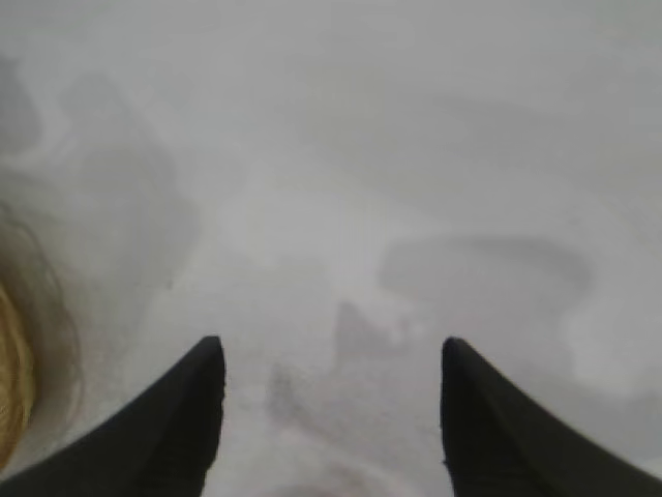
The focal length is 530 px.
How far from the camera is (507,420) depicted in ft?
0.282

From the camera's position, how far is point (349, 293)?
9.28 inches

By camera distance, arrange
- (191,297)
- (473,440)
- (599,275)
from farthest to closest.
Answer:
(191,297) > (599,275) > (473,440)

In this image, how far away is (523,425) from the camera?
8.5 centimetres

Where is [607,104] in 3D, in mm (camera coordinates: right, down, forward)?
(112, -54, 219)

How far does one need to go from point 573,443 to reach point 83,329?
0.250 metres

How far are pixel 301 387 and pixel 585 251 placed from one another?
13.1 centimetres

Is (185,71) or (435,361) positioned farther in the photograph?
(185,71)

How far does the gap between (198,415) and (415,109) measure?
0.590 ft

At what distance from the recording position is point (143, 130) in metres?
0.281

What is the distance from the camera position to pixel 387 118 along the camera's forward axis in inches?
9.64

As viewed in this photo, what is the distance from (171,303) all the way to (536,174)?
17.7 centimetres

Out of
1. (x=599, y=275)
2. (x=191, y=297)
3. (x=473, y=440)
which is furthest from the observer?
(x=191, y=297)

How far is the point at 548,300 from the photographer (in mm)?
213

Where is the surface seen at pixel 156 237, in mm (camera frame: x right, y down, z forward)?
(-89, 0, 267)

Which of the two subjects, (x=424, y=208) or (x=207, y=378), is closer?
(x=207, y=378)

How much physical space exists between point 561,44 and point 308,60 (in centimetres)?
11.4

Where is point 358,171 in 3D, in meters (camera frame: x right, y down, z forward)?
(0.011, -0.030, 0.244)

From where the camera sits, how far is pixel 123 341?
0.262 meters

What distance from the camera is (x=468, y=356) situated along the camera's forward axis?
110 mm

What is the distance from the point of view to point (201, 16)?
0.284 m

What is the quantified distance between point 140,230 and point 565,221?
200 mm

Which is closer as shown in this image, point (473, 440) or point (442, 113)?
point (473, 440)
